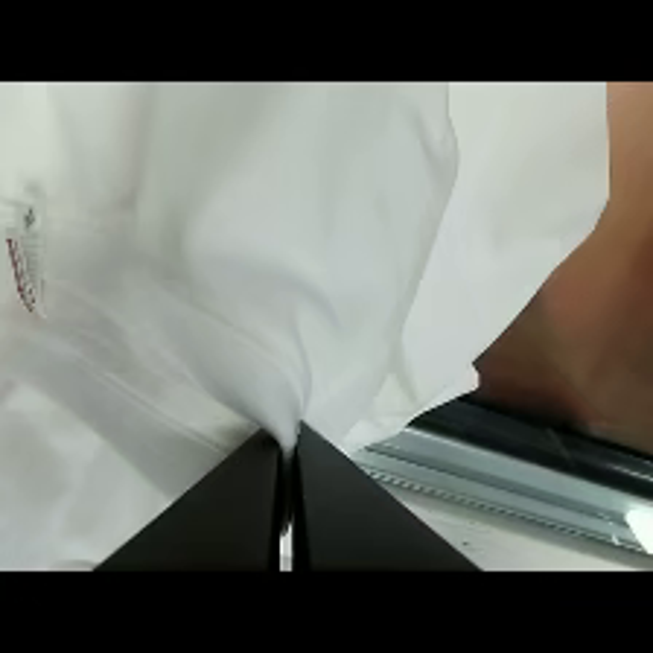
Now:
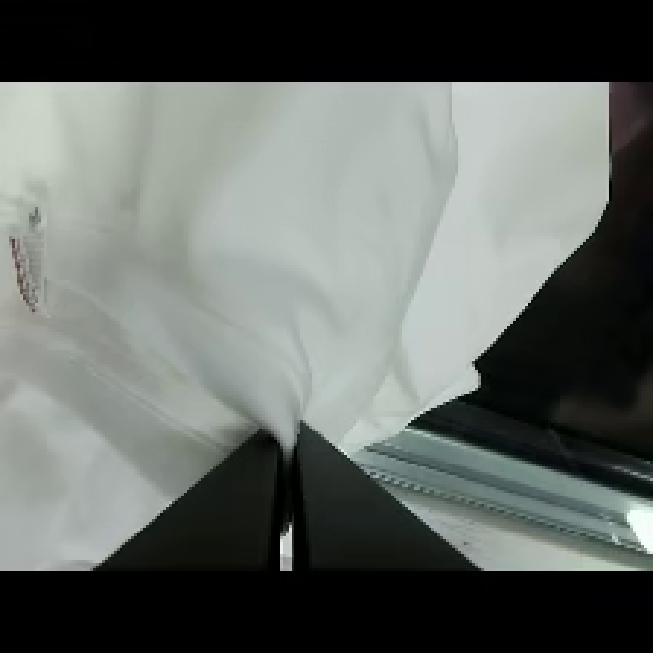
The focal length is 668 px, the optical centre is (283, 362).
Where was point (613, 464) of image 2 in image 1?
[613, 465]
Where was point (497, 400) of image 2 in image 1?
[497, 400]
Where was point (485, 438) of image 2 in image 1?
[485, 438]
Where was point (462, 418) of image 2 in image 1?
[462, 418]
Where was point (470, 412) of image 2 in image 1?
[471, 412]
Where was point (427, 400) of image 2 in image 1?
[426, 400]
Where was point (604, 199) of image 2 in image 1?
[605, 197]
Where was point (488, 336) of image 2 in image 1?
[488, 338]
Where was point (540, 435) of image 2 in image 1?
[540, 435]
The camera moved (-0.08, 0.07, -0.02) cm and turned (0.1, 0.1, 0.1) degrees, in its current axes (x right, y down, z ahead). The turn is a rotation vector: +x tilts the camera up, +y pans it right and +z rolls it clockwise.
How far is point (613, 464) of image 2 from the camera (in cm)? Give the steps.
Match in image 1: (613, 465)
Lens distortion: small
With the camera's turn undone = (613, 465) rotated by (-0.1, -0.1, -0.1) degrees = (612, 466)
Parallax in y = 466 - 464 = 2 px, too small to triangulate
Depth by eye ≈ 39.2 cm
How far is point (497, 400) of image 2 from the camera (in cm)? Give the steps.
Match in image 1: (497, 400)
Lens distortion: small
With the camera's turn undone = (497, 400) rotated by (-0.1, -0.1, -0.1) degrees = (496, 401)
Parallax in x = 496 - 497 = -1 px, too small to triangulate
Depth by eye ≈ 37.2 cm
